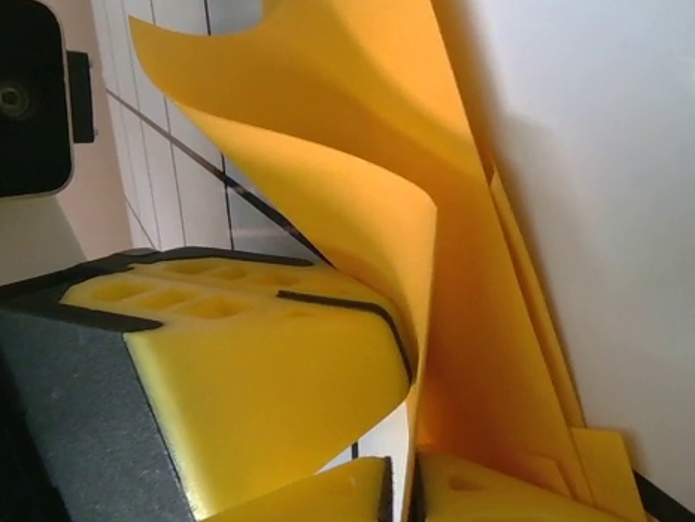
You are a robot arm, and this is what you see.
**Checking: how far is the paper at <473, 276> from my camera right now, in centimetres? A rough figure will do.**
8cm, roughly.

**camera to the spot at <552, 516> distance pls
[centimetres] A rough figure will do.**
It's 7cm away.

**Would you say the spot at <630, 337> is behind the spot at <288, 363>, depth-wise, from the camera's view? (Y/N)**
N

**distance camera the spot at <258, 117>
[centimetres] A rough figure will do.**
About 13cm.

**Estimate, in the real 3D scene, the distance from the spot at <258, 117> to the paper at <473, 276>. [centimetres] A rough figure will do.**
Somewhere around 7cm.

